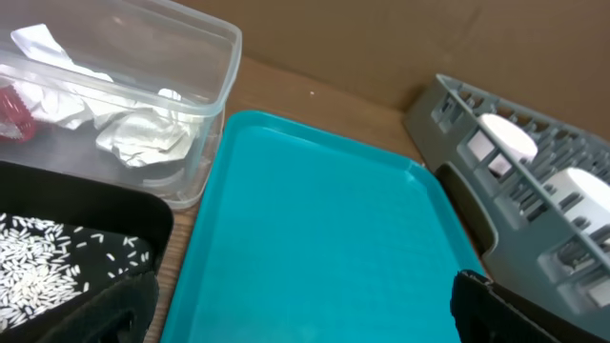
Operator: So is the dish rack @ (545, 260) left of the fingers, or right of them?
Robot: right
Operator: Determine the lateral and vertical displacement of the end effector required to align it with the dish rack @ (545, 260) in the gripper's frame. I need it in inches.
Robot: right: 9.8, down: 5.9
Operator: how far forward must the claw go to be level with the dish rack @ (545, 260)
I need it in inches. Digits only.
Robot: 6.9
